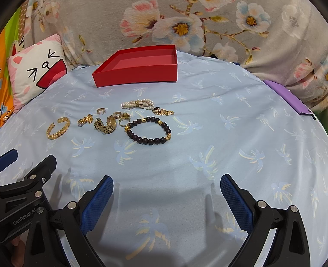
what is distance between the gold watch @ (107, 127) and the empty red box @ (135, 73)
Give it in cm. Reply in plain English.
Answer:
Taking depth into account, the gold watch @ (107, 127) and the empty red box @ (135, 73) are 19.5 cm apart.
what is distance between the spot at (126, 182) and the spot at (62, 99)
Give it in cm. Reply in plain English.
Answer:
Taking depth into account, the spot at (126, 182) and the spot at (62, 99) are 36.2 cm apart.
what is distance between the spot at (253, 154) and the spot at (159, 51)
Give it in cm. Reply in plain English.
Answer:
Taking depth into account, the spot at (253, 154) and the spot at (159, 51) are 50.2 cm apart.
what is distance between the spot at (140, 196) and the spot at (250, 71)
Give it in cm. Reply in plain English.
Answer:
Taking depth into account, the spot at (140, 196) and the spot at (250, 71) are 65.0 cm apart.
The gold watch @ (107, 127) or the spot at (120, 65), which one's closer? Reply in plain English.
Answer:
In the depth comparison of the spot at (120, 65) and the gold watch @ (107, 127), the closer one is the gold watch @ (107, 127).
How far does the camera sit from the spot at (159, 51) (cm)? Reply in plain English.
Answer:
The range from the camera to the spot at (159, 51) is 47.1 cm.
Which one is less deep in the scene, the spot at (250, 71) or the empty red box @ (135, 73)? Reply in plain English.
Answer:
Between the spot at (250, 71) and the empty red box @ (135, 73), the one that comes first in depth is the empty red box @ (135, 73).
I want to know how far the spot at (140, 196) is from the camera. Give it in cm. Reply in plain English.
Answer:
The z-distance from the camera to the spot at (140, 196) is 12.7 cm.
